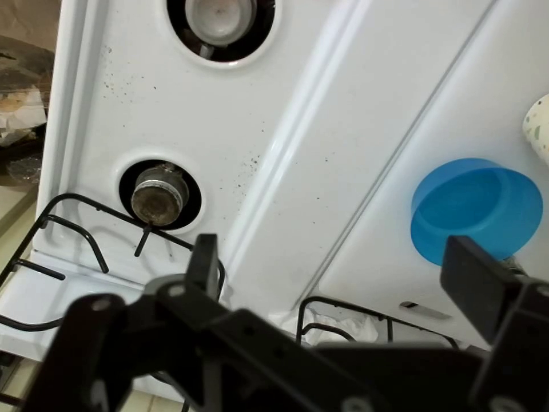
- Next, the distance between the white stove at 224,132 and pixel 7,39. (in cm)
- 27.5 cm.
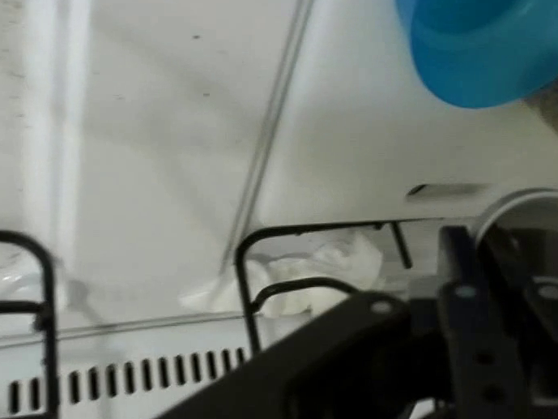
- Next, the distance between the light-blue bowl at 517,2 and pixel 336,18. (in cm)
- 10.5 cm.
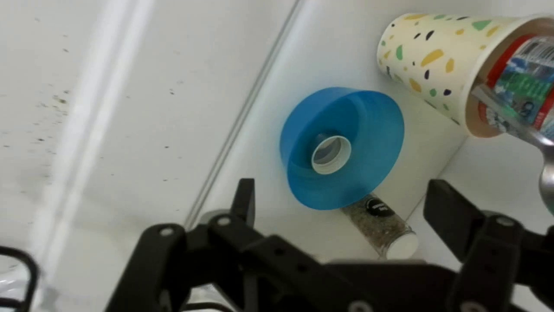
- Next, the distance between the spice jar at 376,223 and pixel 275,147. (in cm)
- 12.6 cm.
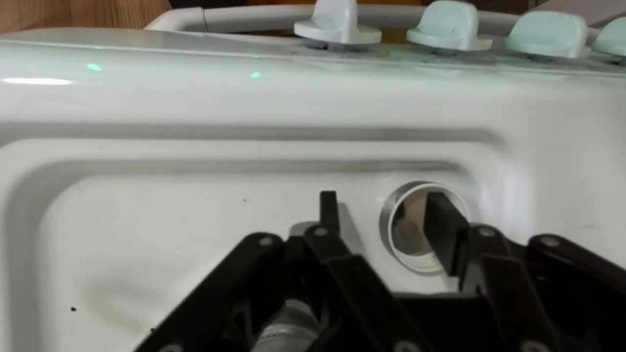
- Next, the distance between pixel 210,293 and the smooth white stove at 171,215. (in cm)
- 8.1 cm.
